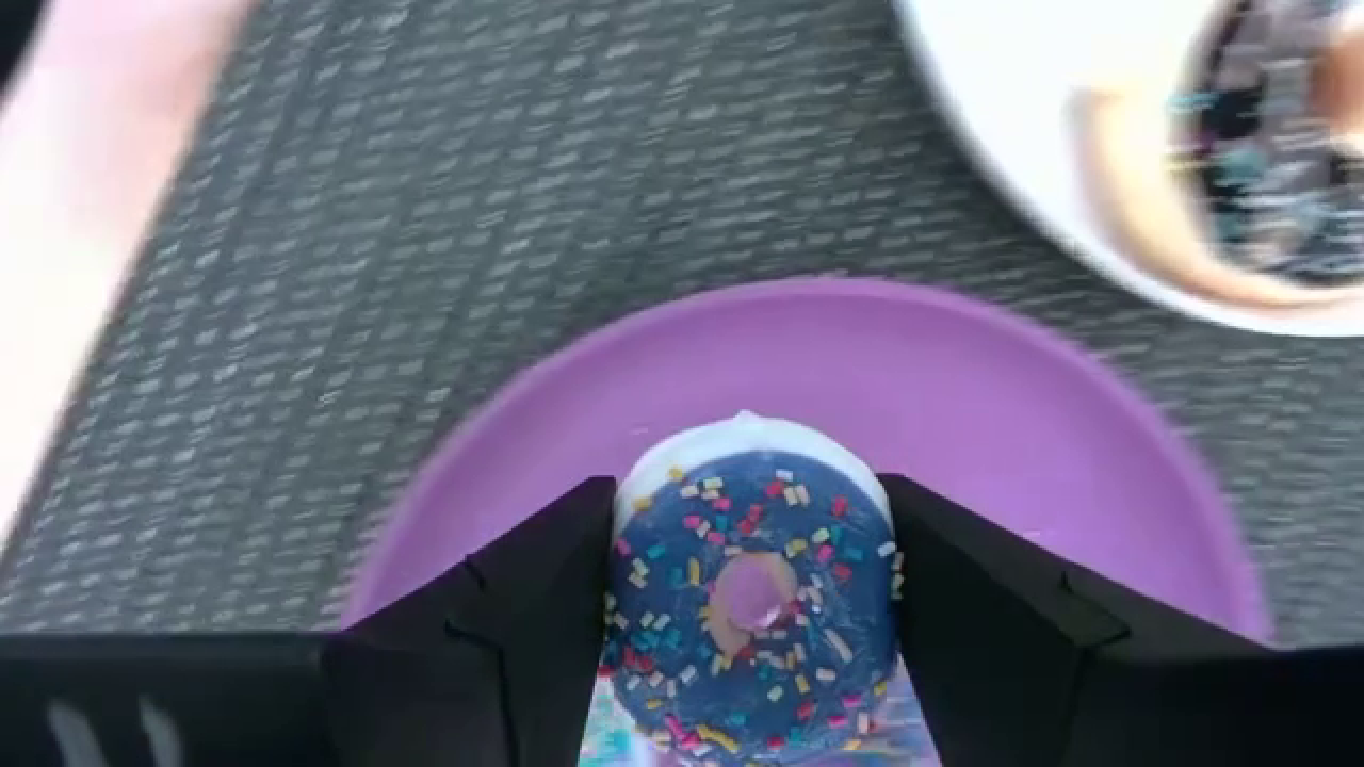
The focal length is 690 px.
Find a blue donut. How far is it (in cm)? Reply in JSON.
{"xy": [764, 704], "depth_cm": 8.7}
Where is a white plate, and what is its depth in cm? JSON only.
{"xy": [1011, 54], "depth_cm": 14.3}
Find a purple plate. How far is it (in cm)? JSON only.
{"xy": [972, 405], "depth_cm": 14.7}
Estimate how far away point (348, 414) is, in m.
0.150
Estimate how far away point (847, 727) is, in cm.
8.8
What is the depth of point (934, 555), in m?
0.083
